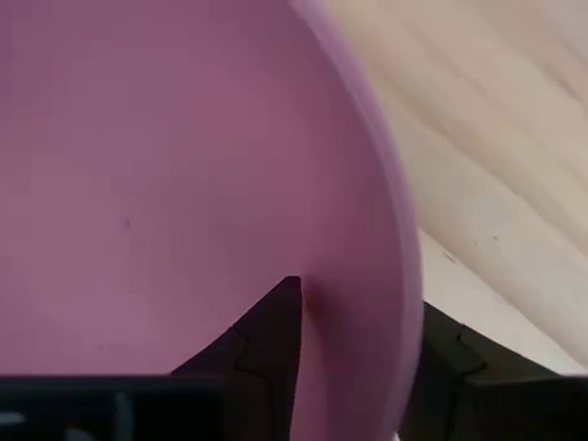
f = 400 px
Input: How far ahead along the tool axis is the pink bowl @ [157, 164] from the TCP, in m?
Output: 0.031 metres.
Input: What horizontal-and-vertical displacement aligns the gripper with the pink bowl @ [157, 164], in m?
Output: Left by 0.058 metres, up by 0.028 metres.
